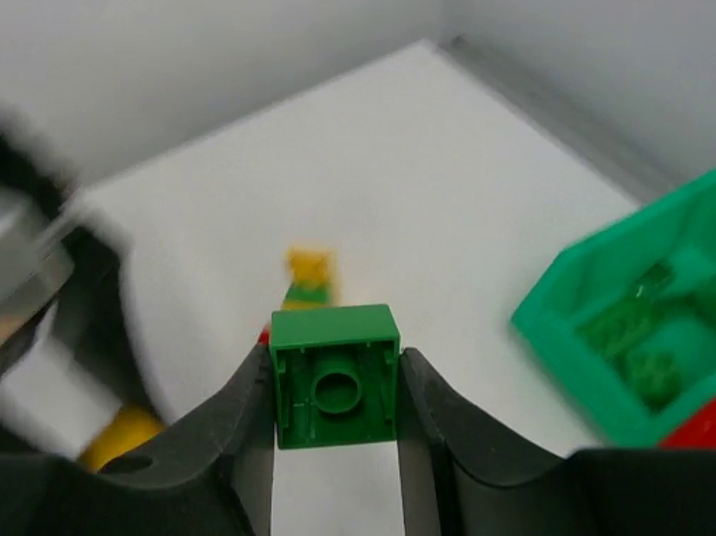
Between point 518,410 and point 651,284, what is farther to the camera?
point 651,284

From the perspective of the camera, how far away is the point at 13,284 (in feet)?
0.425

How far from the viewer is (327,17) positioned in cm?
70.5

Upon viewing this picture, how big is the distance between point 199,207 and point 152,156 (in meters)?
0.206

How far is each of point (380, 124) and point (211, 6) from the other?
242 millimetres

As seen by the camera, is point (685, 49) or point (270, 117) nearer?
point (685, 49)

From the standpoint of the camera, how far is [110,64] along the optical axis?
61.8 cm

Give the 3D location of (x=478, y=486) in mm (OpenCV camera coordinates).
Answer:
(13, 24, 60)

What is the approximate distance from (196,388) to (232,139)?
30.8 cm

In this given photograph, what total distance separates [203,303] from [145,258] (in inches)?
3.58

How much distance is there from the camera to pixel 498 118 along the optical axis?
580 mm

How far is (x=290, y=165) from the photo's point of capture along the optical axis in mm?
580

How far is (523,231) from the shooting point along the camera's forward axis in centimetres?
48.0

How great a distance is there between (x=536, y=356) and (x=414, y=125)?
29.3cm

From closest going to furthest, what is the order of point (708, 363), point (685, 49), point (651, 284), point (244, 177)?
point (708, 363), point (651, 284), point (685, 49), point (244, 177)

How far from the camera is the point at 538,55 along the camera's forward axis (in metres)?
0.631

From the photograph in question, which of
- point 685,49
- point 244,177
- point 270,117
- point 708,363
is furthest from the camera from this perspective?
point 270,117

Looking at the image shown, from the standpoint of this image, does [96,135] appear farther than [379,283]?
Yes

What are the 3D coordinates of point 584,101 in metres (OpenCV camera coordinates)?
(0.240, -0.176, 0.592)

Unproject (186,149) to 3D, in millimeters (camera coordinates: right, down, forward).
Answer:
(-195, -134, 624)

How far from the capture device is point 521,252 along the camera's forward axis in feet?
1.529

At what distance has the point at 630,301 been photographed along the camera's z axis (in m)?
0.409

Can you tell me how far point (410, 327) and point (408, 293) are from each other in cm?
3.3
